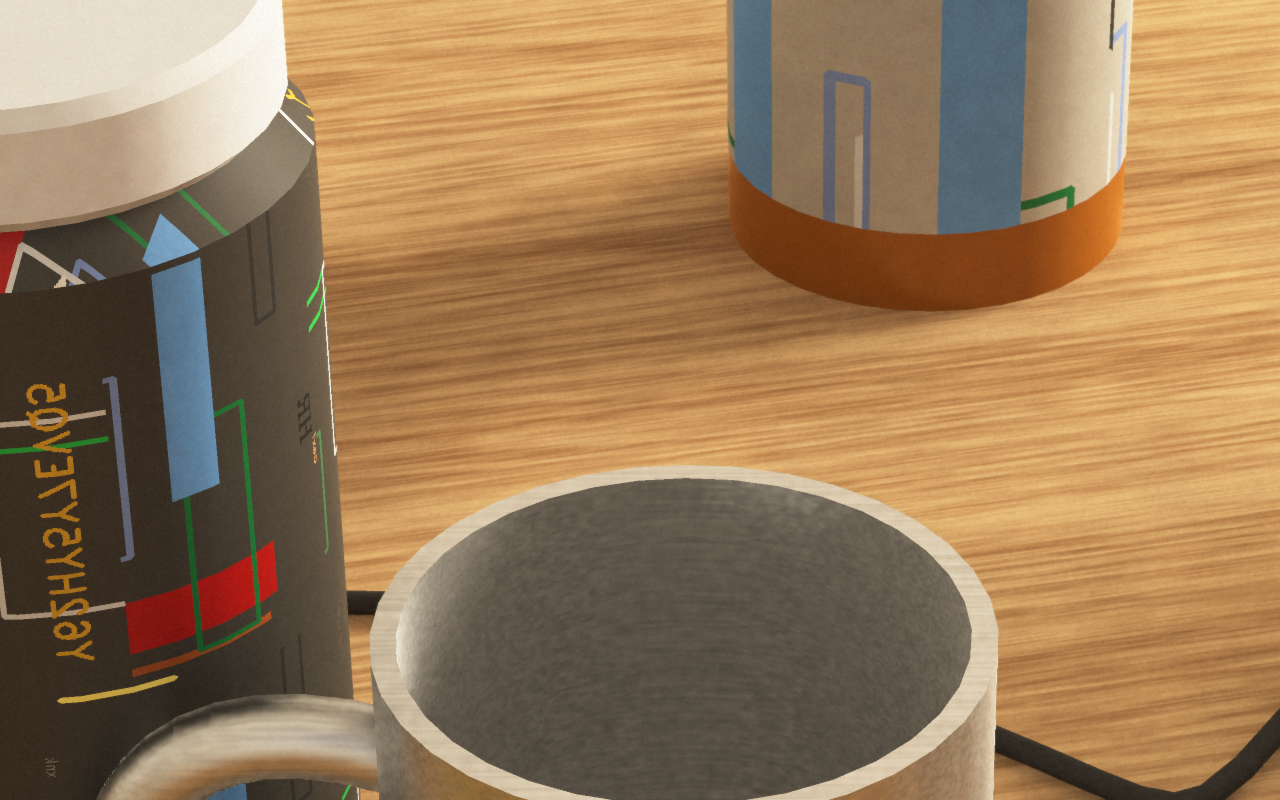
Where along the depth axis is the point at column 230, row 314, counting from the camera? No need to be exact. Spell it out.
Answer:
eighteen inches
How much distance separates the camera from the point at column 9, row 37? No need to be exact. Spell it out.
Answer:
eighteen inches
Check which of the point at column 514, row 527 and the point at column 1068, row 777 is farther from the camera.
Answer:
the point at column 1068, row 777
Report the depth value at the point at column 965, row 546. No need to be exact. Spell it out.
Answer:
twenty-five inches
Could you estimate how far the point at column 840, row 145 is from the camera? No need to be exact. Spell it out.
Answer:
twenty-seven inches
